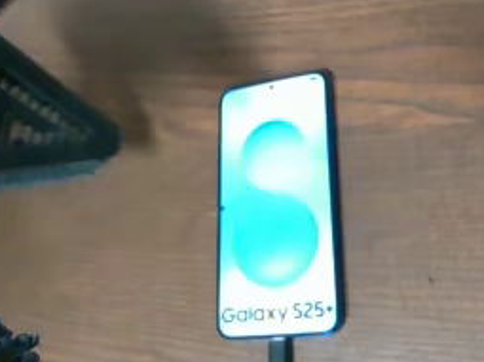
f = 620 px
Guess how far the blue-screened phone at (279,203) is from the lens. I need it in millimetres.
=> 362 mm
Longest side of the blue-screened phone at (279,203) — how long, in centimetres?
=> 15.5 cm
